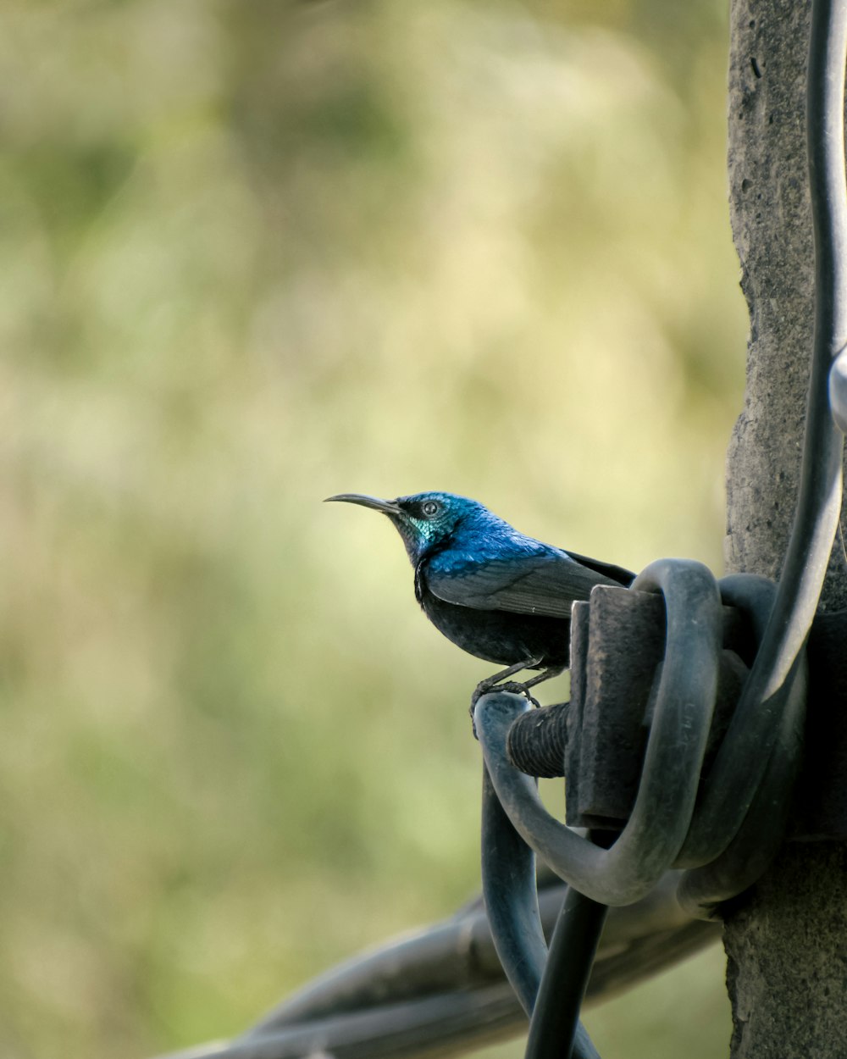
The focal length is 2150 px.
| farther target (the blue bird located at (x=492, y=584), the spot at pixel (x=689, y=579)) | blue bird located at (x=492, y=584) |
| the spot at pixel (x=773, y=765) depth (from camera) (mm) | 363 |
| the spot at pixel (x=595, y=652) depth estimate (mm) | 366 |
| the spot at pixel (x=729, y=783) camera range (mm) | 360 |
